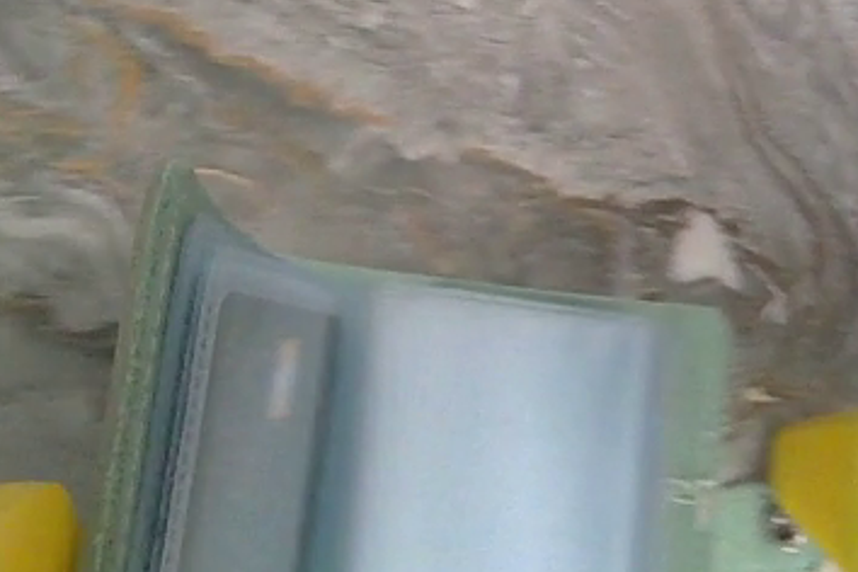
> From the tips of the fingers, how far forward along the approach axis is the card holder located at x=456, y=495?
Roughly 51 millimeters.
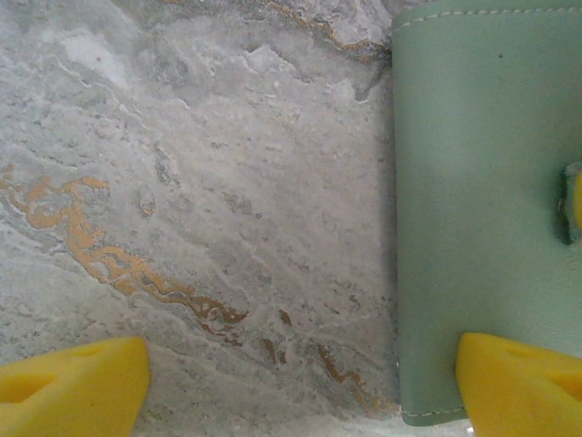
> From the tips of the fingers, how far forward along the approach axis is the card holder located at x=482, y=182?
Roughly 12 millimeters.
